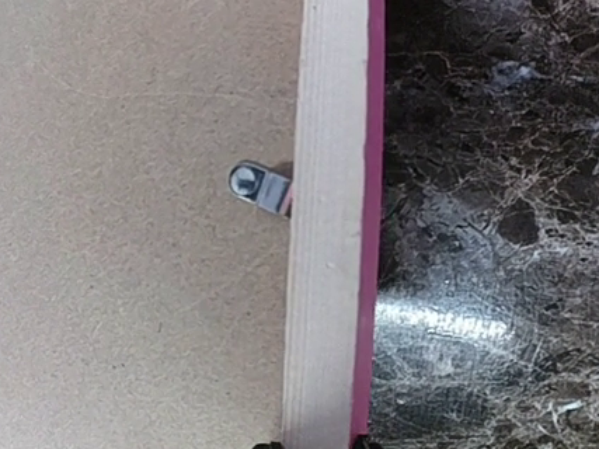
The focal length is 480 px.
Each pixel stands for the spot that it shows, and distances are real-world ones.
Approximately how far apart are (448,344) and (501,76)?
0.11m

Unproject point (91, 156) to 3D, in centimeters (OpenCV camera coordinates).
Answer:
(-5.9, -1.9, 12.8)

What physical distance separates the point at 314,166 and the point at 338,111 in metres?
0.01

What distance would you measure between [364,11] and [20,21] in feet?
0.42

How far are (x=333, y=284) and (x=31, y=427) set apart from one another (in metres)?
0.12

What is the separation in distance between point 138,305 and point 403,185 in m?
0.10

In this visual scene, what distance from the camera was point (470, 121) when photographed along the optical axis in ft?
0.53

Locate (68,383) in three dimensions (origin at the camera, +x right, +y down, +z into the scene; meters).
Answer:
(-0.069, 0.047, 0.126)

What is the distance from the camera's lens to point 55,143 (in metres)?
0.13

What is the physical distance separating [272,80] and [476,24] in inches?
3.34

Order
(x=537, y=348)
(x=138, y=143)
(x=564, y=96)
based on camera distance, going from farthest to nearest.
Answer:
(x=537, y=348) → (x=564, y=96) → (x=138, y=143)

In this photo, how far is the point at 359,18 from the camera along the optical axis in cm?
8.8

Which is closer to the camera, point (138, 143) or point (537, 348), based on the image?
point (138, 143)

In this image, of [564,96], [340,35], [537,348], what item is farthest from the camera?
[537,348]

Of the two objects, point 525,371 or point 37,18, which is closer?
point 37,18

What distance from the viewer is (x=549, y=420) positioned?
0.18 metres

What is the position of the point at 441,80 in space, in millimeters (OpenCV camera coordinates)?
(50, -51, 161)

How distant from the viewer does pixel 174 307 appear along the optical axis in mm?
120

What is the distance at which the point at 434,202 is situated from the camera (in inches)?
6.85

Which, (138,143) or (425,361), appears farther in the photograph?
(425,361)

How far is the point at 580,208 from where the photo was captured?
0.15 metres

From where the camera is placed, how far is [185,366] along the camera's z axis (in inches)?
4.63

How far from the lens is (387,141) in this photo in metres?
0.17
